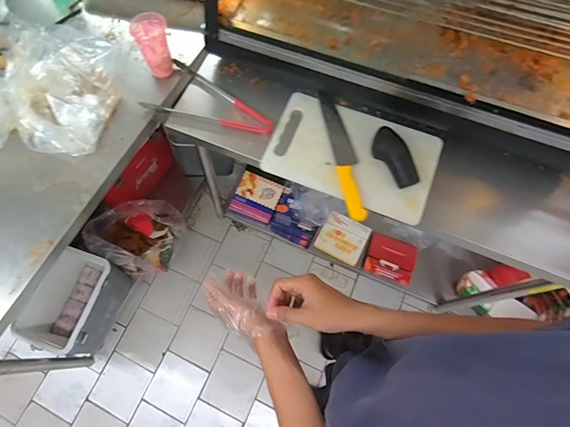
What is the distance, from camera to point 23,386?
1402mm

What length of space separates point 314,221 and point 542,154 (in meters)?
0.785

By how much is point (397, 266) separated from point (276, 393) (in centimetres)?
106.1

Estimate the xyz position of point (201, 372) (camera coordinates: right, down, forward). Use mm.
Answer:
(-359, 671, 1476)

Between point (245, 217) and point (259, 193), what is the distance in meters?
0.122

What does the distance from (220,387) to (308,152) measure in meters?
1.118

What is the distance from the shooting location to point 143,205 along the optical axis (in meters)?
1.271

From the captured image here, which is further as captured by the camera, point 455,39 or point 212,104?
point 212,104

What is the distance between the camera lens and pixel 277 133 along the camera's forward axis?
0.869m

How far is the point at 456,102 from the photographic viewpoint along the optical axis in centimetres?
76.2

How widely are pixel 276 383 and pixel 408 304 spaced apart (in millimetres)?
1224

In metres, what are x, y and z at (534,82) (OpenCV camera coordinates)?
(0.502, -0.269, 0.792)

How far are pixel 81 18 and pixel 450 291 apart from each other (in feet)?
5.255

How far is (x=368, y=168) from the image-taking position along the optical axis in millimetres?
828

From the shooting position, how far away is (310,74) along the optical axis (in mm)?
824

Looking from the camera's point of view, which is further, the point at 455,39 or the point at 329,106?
the point at 329,106

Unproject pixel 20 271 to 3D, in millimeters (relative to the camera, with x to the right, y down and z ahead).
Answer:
(-590, 130, 729)

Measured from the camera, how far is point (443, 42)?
814mm

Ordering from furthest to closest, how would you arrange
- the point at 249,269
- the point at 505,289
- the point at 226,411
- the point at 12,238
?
1. the point at 249,269
2. the point at 226,411
3. the point at 505,289
4. the point at 12,238

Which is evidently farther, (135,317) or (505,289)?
(135,317)

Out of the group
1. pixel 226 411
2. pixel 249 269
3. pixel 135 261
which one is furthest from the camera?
pixel 249 269

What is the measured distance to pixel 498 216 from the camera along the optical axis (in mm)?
831

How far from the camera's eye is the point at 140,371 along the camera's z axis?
1463 mm
